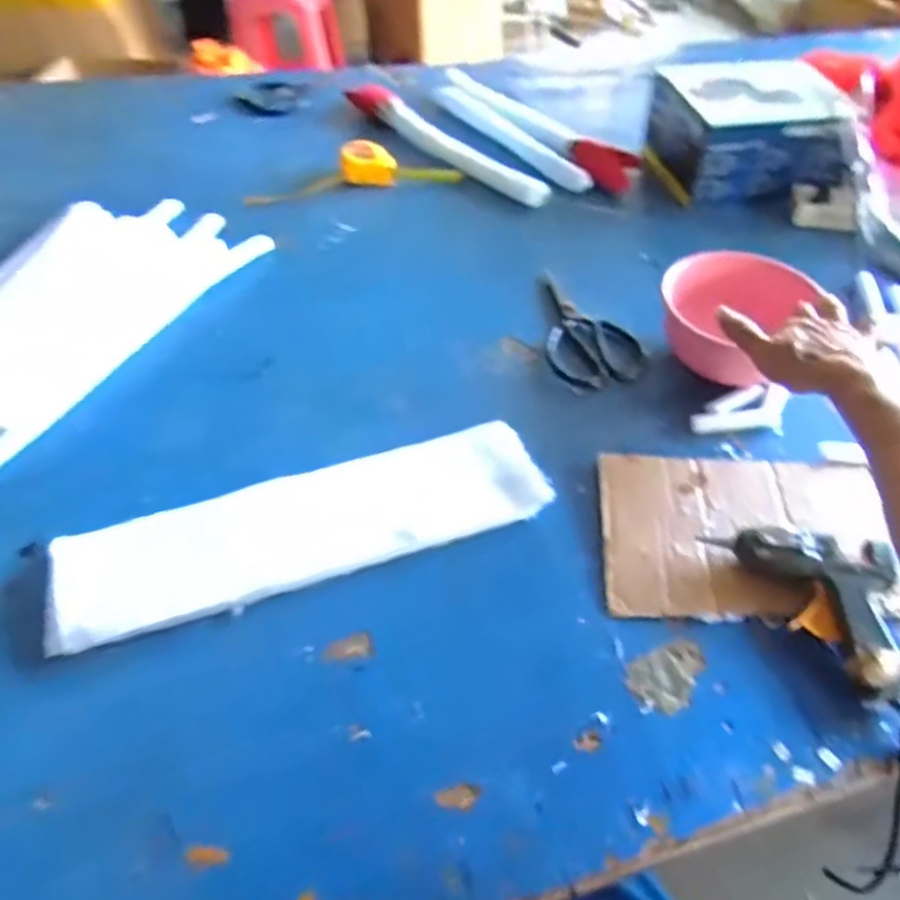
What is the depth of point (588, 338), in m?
0.70
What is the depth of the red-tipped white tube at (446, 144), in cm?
92.7
